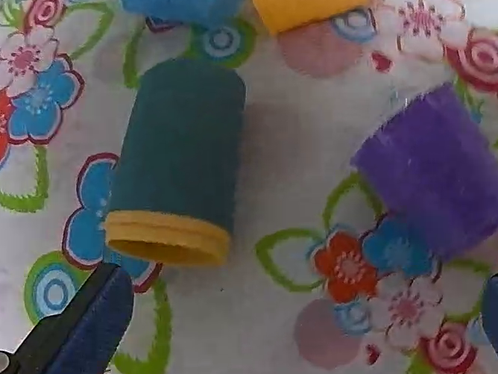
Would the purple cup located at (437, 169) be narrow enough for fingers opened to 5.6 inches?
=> Yes.
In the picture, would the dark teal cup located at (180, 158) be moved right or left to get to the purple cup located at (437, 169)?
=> Right.
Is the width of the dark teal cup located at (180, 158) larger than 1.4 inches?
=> Yes.
